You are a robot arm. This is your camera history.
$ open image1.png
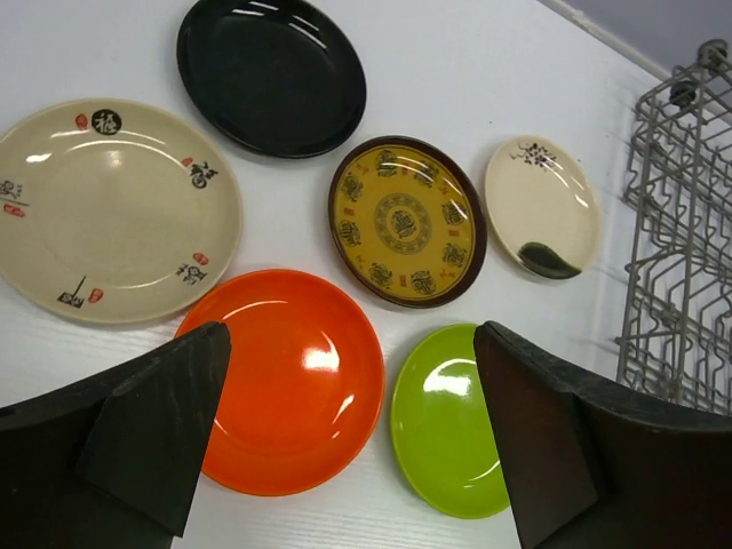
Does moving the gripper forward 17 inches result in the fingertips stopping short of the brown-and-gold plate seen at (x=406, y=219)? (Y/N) N
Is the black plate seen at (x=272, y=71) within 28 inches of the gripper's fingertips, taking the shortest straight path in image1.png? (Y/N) Y
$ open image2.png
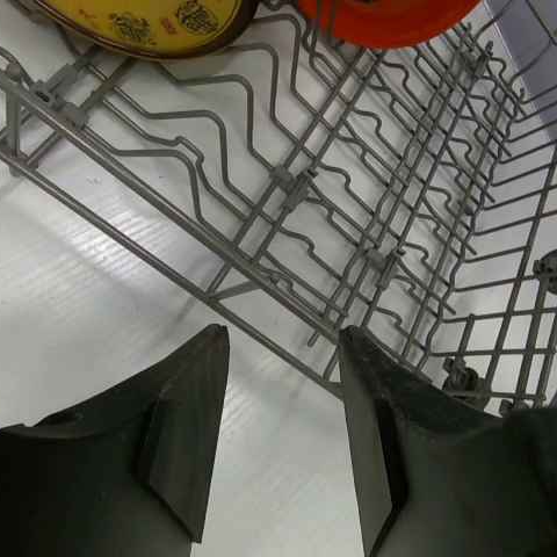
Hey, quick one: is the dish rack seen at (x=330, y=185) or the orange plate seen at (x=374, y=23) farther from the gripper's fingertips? orange plate
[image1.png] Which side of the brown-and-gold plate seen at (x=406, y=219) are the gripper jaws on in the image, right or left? left
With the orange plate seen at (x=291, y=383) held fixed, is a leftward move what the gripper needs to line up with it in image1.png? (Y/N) Y
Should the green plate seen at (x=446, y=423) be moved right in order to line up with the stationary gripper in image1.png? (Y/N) N
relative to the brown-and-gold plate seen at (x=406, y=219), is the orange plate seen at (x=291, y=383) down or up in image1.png down
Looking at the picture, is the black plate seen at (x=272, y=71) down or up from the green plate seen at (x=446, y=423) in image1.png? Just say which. up
